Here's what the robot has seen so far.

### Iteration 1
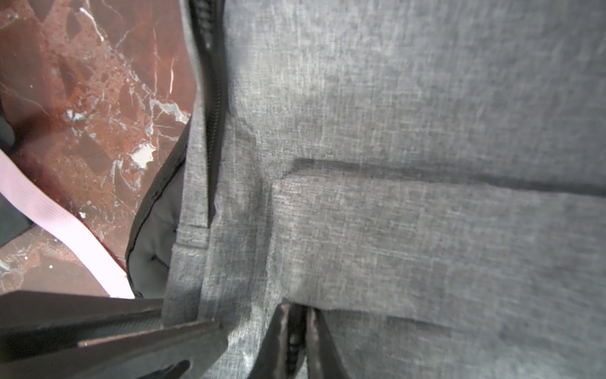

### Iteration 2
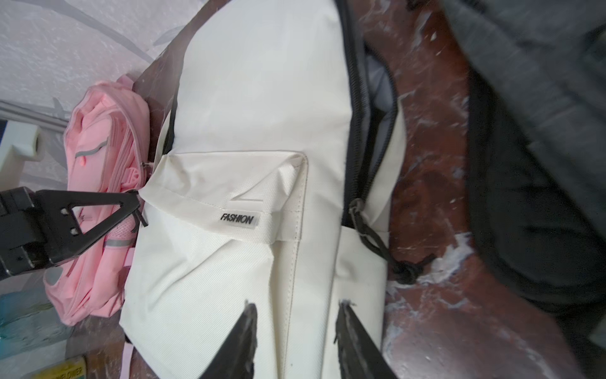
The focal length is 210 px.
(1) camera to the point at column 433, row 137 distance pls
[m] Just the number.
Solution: 0.169
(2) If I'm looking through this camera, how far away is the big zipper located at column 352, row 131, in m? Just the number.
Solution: 0.157
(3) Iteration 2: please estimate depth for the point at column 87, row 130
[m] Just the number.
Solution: 0.475
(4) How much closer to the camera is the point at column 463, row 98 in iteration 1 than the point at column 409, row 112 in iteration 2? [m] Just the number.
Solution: 0.110
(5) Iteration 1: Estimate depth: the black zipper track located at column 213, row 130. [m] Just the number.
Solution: 0.090
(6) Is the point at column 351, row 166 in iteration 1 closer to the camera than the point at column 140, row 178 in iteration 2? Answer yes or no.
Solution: yes
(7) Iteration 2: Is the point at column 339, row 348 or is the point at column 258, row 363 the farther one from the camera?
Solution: point at column 258, row 363
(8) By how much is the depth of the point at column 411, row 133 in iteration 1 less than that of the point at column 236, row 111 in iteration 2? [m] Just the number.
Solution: 0.157
